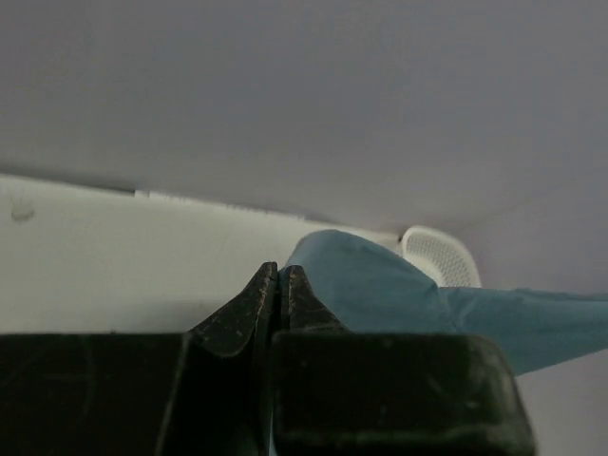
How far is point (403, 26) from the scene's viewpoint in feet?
1.197

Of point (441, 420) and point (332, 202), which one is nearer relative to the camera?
point (441, 420)

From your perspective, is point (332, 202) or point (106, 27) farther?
point (332, 202)

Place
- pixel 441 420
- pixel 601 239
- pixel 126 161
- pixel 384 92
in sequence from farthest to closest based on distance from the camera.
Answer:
pixel 601 239, pixel 126 161, pixel 384 92, pixel 441 420

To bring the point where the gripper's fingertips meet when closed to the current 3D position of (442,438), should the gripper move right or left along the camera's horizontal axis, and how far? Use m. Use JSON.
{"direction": "right", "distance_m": 0.017}

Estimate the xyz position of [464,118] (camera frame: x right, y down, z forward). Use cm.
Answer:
(23.2, -15.7, 51.4)

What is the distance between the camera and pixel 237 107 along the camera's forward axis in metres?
0.445

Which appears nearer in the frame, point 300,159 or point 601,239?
point 300,159

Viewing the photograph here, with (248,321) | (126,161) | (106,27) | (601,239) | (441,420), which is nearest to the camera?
(441,420)

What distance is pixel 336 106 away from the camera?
18.24 inches

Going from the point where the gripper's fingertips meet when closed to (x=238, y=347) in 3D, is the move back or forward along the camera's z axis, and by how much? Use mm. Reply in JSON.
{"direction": "back", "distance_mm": 81}

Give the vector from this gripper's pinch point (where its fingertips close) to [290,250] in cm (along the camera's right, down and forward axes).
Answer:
(-0.7, 1.7, 53.3)

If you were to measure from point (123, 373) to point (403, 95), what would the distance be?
485mm

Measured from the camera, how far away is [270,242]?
666 millimetres

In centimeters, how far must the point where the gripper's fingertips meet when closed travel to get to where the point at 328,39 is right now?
30.5

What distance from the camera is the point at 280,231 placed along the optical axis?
27.05 inches

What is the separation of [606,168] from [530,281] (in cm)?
25.2

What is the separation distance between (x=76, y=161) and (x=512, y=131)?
0.629 metres

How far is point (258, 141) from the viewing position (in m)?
0.510

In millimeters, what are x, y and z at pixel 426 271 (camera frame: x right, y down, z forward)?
(299, 91, 860)

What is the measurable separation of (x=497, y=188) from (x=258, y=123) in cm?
50.8

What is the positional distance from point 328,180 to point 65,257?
1.317 feet

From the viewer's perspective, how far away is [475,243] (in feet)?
2.884

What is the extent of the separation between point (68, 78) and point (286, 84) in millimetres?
224

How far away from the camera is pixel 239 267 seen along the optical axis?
0.615 metres

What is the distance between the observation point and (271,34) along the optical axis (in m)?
0.357

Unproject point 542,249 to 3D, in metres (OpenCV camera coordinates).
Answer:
(0.503, 0.036, 0.754)
